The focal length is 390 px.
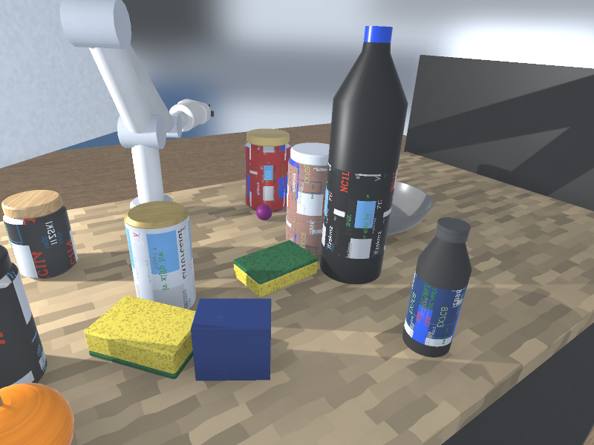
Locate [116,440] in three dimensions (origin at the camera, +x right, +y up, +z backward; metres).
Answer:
(-0.145, -0.175, -0.312)

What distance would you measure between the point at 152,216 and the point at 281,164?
321mm

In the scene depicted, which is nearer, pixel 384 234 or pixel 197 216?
pixel 384 234

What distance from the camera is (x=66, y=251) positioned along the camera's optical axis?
50.9cm

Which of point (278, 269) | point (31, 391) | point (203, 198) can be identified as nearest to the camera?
point (31, 391)

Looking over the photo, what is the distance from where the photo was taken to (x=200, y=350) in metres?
0.351

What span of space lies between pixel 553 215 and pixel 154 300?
2.463 feet

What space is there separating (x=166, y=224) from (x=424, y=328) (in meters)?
0.283

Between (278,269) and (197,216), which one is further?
(197,216)

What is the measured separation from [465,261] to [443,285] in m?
0.031

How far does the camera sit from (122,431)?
32.0cm

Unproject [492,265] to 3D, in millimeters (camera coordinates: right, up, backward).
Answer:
(293, -65, -583)

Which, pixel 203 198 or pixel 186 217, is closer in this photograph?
pixel 186 217

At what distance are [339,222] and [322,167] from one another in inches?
3.44

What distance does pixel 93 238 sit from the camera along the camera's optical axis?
0.607 metres

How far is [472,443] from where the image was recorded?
1190 mm

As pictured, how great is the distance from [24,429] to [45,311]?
228 millimetres

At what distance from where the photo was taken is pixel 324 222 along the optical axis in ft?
1.712

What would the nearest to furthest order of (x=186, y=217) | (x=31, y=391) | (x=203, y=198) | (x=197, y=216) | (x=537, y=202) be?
(x=31, y=391) < (x=186, y=217) < (x=197, y=216) < (x=203, y=198) < (x=537, y=202)

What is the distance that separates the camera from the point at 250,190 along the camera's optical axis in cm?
71.1

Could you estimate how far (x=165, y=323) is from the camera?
0.391 metres

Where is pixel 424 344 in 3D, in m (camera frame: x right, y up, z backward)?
(0.132, -0.127, -0.405)

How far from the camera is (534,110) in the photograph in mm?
848
